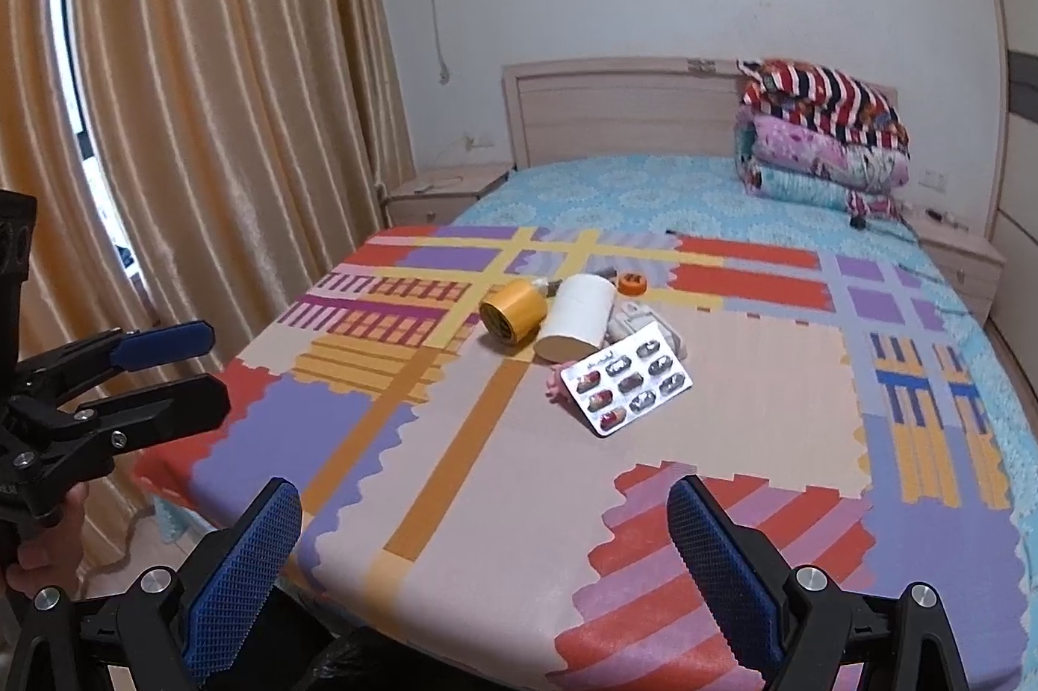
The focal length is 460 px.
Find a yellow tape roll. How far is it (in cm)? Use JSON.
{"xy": [511, 314], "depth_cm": 38.7}
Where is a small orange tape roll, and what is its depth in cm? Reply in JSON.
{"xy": [632, 284], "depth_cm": 43.9}
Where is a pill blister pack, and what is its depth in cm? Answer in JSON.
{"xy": [627, 381], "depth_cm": 33.3}
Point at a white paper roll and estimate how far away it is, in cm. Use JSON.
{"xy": [580, 316], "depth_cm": 38.3}
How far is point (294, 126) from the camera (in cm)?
150.3
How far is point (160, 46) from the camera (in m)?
0.90
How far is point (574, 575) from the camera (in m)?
0.24
